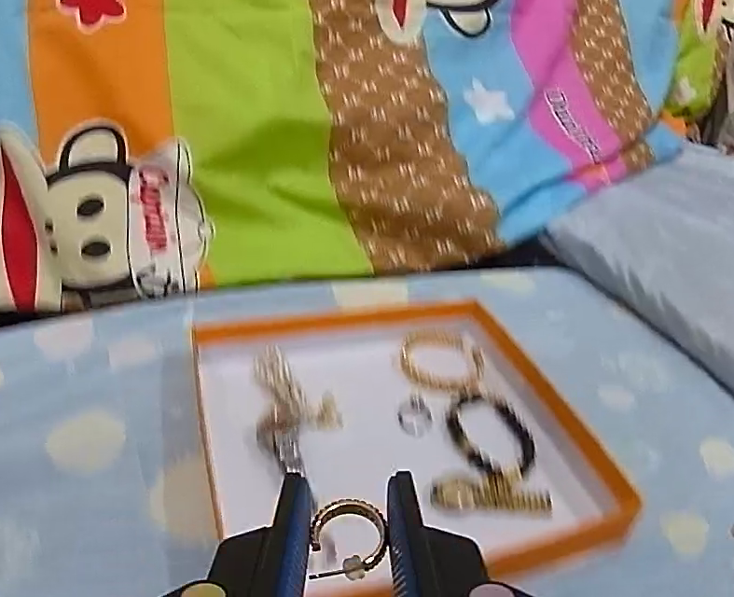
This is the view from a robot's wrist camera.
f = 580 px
Between the orange tray at x=613, y=492 and the striped monkey-print quilt at x=254, y=14, how much farther out is the latter (centimeters)?
24 centimetres

Between the spot at x=193, y=590 and the spot at x=662, y=423, how much farther out is the latter (centimeters)?
28 centimetres

Between the spot at x=263, y=365 and the spot at x=369, y=268, how much farther out is the latter (centimeters)?
18 centimetres

Say the depth of the gold watch at x=491, y=499. In centimeters, please.
29 centimetres

Find the real distance, not the image one, between the spot at x=193, y=590 and the gold watch at x=491, y=499. In centimeters, please.
24 centimetres

Say how far the orange tray at x=613, y=492 is from the striped monkey-print quilt at x=254, y=14. In centimeters, please.
51 centimetres

What's the range from the camera to the spot at x=194, y=136 (centimeters)?
49 centimetres

Find the distance between the spot at x=283, y=242 and the camera. In centimeters, please.
53 centimetres

